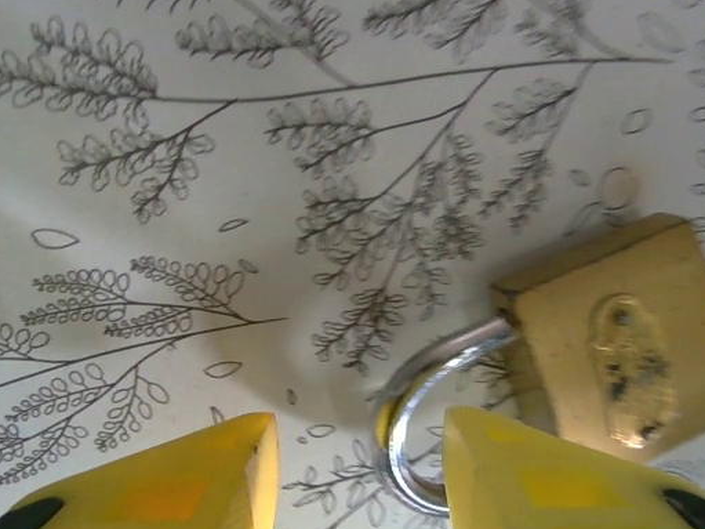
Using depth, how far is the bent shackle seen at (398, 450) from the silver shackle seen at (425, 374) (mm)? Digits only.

18

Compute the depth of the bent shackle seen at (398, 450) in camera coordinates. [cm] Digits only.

11.0

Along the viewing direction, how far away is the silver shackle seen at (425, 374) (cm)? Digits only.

10.5

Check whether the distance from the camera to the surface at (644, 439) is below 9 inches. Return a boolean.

true

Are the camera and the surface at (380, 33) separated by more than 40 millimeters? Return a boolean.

true

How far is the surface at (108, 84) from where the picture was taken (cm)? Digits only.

8.5

